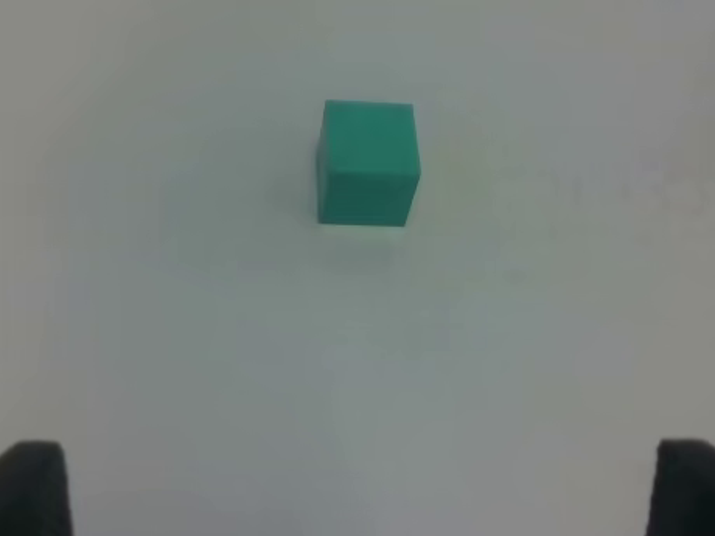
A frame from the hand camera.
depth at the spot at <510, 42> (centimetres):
50.9
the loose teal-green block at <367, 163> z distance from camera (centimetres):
39.4
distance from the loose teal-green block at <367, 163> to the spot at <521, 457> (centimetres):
13.4
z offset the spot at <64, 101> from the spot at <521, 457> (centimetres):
7.2
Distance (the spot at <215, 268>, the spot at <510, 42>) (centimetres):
21.4
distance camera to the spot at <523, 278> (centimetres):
42.5
